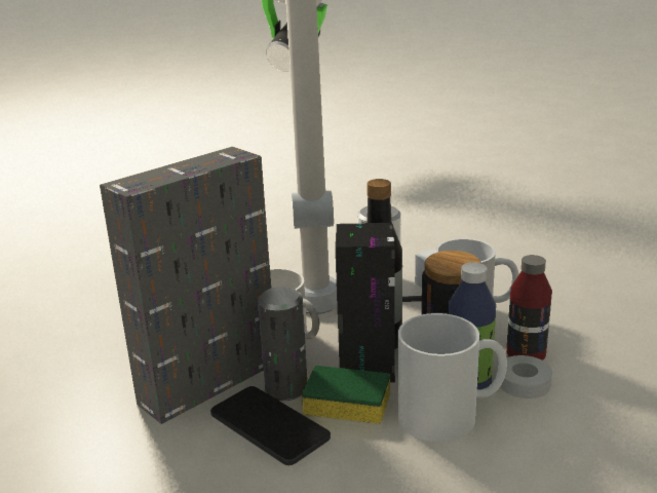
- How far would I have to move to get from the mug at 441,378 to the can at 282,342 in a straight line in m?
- about 0.195 metres
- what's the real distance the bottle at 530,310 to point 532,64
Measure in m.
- about 1.836 metres
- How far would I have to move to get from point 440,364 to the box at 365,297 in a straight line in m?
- about 0.142 metres
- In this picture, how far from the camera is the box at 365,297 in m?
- about 0.937 metres
